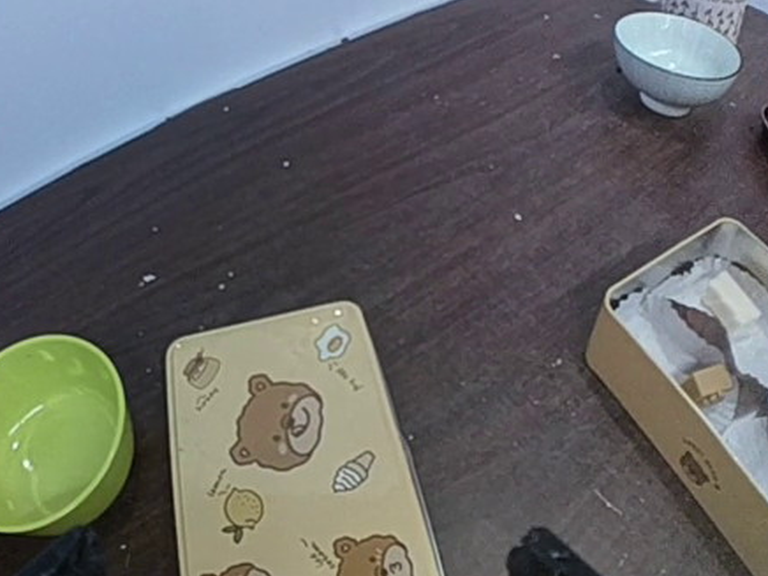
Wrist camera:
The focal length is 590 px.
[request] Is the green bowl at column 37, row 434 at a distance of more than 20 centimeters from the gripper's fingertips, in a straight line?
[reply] yep
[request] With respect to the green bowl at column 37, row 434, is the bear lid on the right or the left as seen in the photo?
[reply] right
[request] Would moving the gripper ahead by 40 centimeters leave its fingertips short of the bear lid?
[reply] nope
